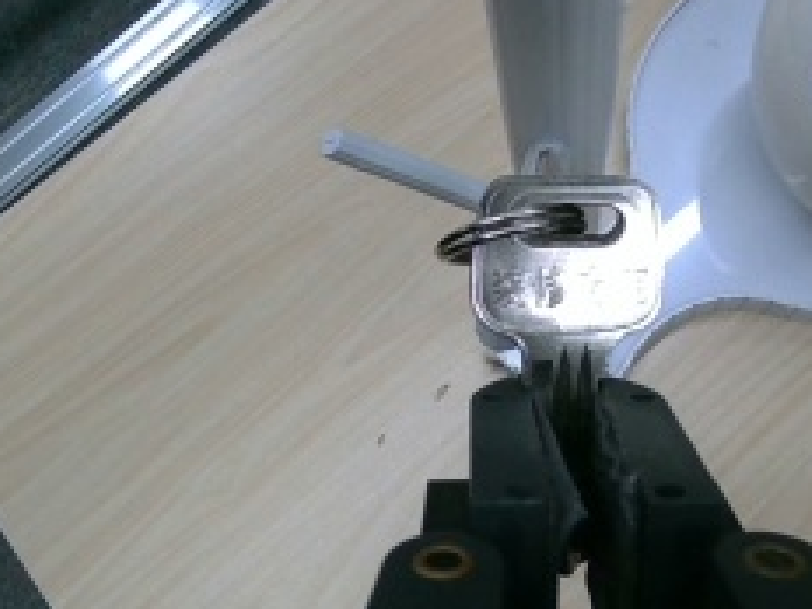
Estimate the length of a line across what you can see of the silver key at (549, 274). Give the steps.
Physical size ≈ 2.9 cm
Edge pixels: (474, 274), (663, 274)
Apparent size = 663 - 474 = 189 px
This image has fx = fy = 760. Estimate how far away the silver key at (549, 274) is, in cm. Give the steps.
Depth = focal length * physical size / apparent size = 760 * 2.9 / 189 = 11.7 cm
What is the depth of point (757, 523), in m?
0.306
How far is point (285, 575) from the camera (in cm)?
32.3
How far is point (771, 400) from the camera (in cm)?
31.5
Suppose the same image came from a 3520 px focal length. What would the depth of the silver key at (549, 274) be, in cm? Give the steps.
Depth = focal length * physical size / apparent size = 3520 * 2.9 / 189 = 54.0 cm
